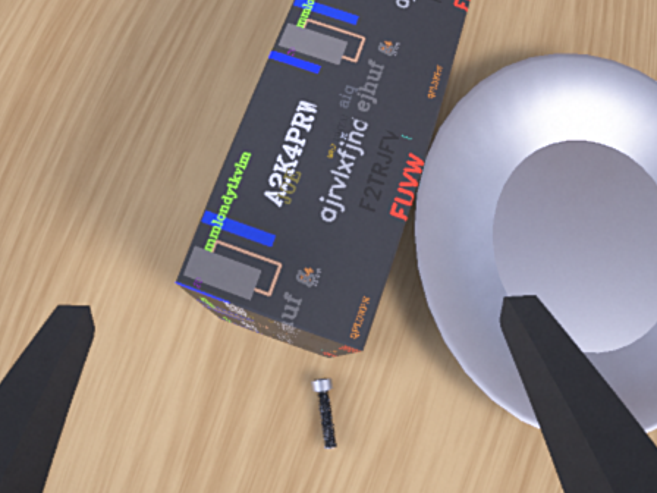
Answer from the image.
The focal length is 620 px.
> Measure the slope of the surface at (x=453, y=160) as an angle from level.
23°
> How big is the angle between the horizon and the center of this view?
78°
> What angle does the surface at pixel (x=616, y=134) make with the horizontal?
23°
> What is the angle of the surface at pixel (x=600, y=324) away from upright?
90°
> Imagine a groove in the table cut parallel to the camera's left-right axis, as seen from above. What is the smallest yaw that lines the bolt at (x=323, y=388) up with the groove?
82°
